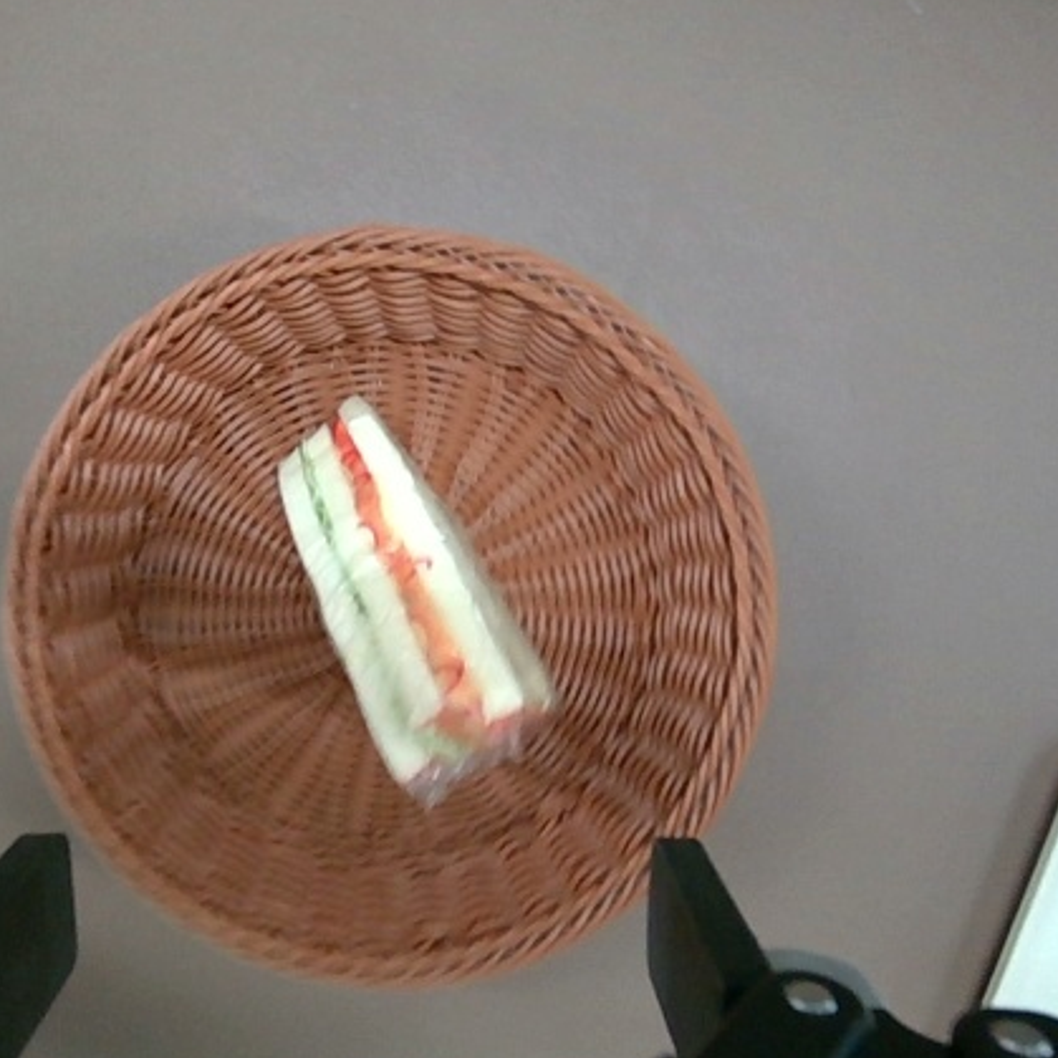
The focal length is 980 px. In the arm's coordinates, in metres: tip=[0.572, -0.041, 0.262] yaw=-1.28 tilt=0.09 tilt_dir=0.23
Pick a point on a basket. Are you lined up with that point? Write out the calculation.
Basket: at (190, 713)
Where the gripper would land: (397, 667)
Gap right in the picture: about -0.093 m
Gap up in the picture: about -0.042 m
Picture right, in the arm's axes = (cos(yaw), sin(yaw)) = (cos(-1.28), sin(-1.28)) = (0.287, -0.958)
Picture up, in the arm's axes = (-sin(yaw), cos(yaw)) = (0.958, 0.287)
Move = gap right * picture right + gap up * picture up = -0.093 * (0.287, -0.958) + (-0.042) * (0.958, 0.287) = (-0.067, 0.077) m
Target = tip + move = (0.572, -0.041) + (-0.067, 0.077) = (0.505, 0.036) m
Length of the move = sqrt((-0.067)^2 + 0.077^2) = 0.102 m
Lined up (within 0.02 m)? 0.102 >= 0.02, so no
